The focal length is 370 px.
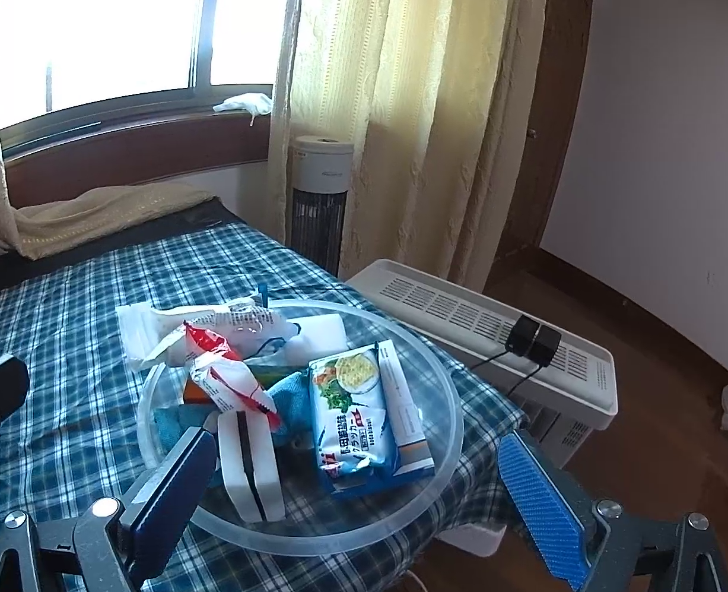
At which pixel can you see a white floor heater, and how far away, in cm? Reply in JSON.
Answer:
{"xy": [473, 316], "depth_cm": 64.9}

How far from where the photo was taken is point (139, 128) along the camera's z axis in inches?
20.09

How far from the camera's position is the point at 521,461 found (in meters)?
0.089

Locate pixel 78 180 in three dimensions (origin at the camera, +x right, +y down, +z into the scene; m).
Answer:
(-0.486, -0.212, 0.464)

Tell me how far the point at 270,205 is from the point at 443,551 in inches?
37.44

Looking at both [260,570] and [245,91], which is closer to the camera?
[260,570]

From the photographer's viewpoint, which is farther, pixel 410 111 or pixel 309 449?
pixel 410 111

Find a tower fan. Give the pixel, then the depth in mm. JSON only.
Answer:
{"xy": [322, 191], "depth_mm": 680}

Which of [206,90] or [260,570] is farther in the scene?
[206,90]

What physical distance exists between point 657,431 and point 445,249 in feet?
4.513

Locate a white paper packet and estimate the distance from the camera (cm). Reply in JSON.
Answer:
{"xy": [147, 328], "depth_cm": 21.6}

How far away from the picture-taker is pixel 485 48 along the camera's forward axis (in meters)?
0.834

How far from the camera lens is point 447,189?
1049 millimetres

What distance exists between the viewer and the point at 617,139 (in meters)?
1.740

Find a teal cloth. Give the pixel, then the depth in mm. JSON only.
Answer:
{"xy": [289, 393], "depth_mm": 218}

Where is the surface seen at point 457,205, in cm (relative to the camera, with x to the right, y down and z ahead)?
(28.9, -28.2, 108.5)

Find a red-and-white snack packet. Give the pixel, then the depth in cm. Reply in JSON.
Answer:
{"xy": [230, 381], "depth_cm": 17.6}

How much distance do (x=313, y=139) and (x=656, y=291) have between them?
2326 mm

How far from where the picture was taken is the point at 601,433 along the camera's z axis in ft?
3.982

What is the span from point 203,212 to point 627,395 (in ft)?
6.267

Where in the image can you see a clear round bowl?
[438,375]

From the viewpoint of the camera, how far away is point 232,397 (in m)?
0.176

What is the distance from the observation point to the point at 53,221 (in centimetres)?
41.0
